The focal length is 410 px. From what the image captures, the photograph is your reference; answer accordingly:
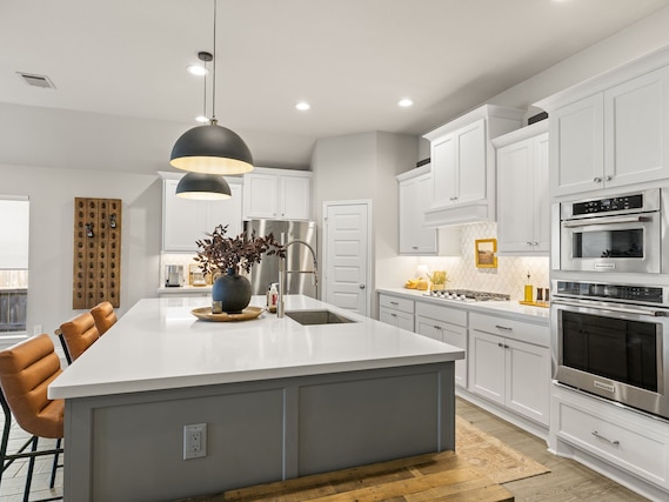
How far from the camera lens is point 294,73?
3771 millimetres

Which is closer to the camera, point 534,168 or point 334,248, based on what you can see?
point 534,168

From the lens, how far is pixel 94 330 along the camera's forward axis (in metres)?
2.61

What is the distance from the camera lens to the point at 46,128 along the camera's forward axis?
16.1 ft

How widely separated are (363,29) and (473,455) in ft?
9.94

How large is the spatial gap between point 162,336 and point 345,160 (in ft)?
13.3

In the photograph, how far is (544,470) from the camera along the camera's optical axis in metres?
1.98

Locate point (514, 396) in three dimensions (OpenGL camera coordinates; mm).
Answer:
(1408, -1141, -3228)

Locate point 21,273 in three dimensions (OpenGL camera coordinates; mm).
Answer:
(-4143, -297, -5495)

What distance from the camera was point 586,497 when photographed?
230cm

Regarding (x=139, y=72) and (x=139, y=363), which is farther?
(x=139, y=72)

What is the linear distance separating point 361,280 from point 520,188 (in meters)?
2.45

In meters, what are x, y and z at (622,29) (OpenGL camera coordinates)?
(2.08, 1.59, -2.97)

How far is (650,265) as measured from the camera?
7.27 ft

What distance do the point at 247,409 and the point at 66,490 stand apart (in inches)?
23.4

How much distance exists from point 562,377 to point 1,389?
10.1ft

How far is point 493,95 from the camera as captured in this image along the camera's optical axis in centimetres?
421

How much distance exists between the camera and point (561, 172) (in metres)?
2.77

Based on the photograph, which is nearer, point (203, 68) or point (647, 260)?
point (647, 260)

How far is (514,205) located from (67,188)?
18.0 feet

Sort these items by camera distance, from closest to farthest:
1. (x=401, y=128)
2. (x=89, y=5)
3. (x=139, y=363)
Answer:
(x=139, y=363) < (x=89, y=5) < (x=401, y=128)

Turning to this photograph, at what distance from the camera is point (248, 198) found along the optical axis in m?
5.84

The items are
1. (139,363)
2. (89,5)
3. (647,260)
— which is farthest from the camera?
(89,5)
